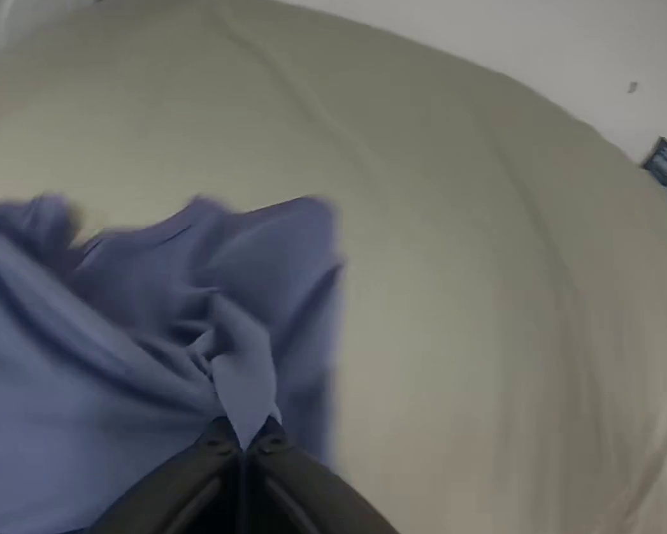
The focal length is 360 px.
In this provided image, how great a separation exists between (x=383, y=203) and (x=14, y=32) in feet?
2.789

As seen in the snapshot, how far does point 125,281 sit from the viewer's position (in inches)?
7.15

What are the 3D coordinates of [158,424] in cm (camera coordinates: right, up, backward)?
(-7.7, -7.4, -14.2)

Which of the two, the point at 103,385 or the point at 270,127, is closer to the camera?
the point at 103,385

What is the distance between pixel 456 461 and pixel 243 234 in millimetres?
191

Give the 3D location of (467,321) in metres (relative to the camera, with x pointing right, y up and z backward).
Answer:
(0.099, -0.038, -0.254)

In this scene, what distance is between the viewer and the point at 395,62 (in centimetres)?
54.7

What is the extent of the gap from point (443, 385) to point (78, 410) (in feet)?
0.679

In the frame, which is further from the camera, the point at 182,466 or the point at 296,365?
the point at 296,365

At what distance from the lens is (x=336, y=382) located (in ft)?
0.656

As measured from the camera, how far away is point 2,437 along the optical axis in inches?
4.28

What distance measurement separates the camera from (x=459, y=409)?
0.697 feet

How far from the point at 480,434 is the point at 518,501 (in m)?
0.056

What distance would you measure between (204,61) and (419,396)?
0.429 m

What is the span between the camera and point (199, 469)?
7.4 centimetres

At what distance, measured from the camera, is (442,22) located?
800 mm

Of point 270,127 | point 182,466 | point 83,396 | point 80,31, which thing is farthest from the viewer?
point 80,31

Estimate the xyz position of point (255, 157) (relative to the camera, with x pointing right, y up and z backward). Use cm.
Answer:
(-6.3, 9.3, -29.1)

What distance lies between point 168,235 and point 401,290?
6.30 inches

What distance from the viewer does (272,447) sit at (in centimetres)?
8.8

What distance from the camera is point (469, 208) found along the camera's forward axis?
1.098ft

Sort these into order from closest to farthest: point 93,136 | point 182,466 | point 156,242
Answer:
point 182,466, point 156,242, point 93,136
